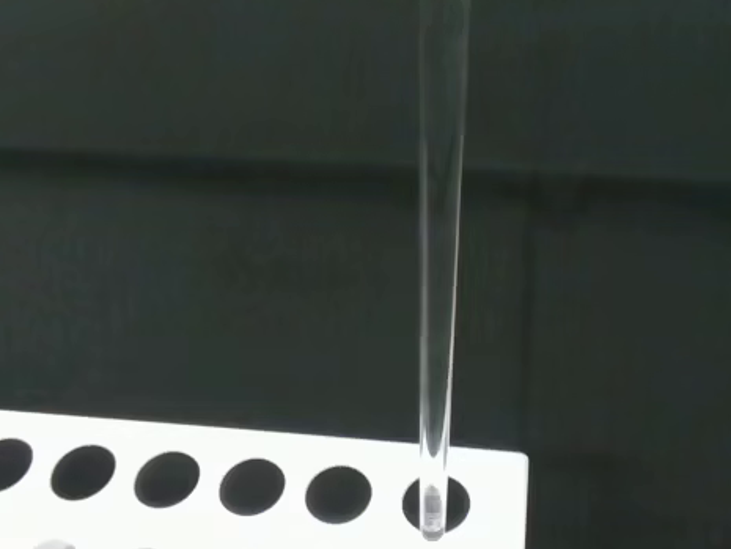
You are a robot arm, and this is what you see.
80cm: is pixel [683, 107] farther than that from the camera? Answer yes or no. no
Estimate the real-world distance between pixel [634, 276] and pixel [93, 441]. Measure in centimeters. roughly 27.4cm
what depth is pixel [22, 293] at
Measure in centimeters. Looks like 49.4cm.
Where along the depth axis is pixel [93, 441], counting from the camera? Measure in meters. 0.332m, roughly.
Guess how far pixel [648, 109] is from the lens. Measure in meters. Depth: 0.554m.
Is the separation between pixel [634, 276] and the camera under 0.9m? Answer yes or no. yes
